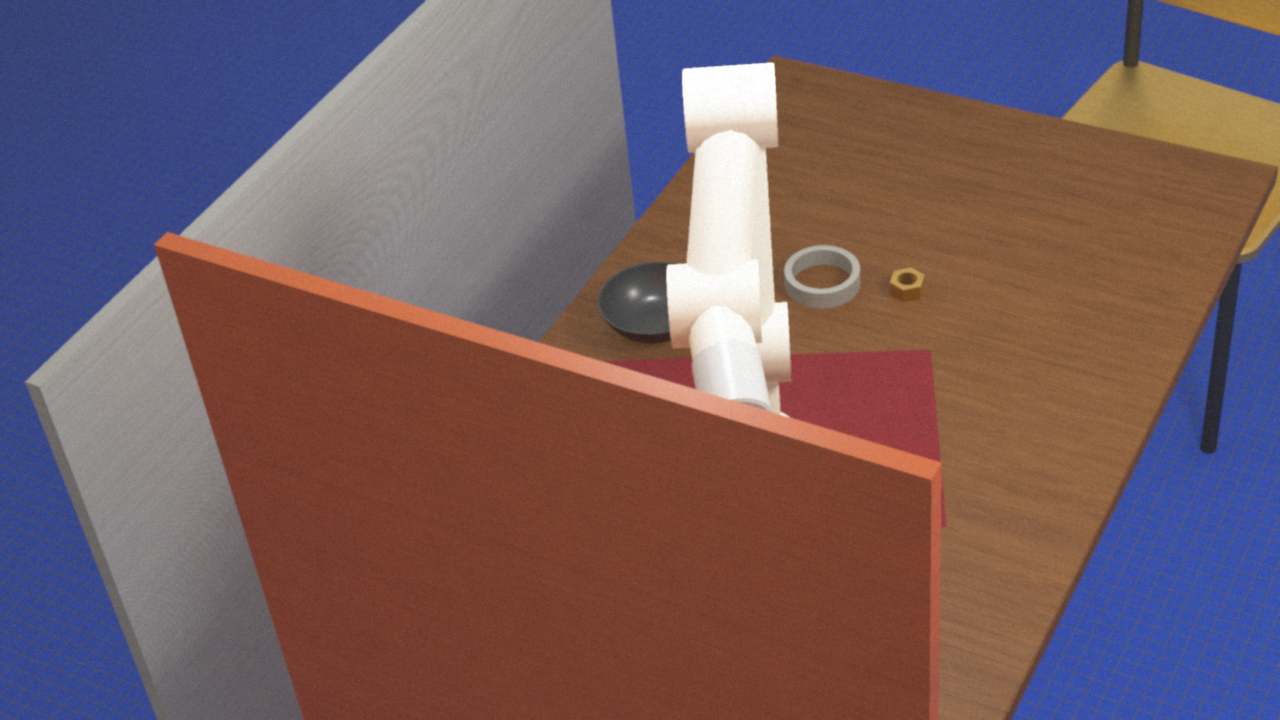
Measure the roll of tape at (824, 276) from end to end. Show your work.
True size ≈ 9.7 cm
Endpoints: (785, 276), (859, 276)
Size in the image = 859 - 785 = 74 px
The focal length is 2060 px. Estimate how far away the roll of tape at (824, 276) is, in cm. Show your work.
Distance from the camera = focal length · true size / size in the image = 2060 · 9.7 / 74 = 270.0 cm
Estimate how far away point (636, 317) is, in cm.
256.7
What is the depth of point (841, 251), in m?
2.596
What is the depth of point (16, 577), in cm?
365.5
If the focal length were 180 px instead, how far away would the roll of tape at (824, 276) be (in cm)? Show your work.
Distance from the camera = focal length · true size / size in the image = 180 · 9.7 / 74 = 23.6 cm
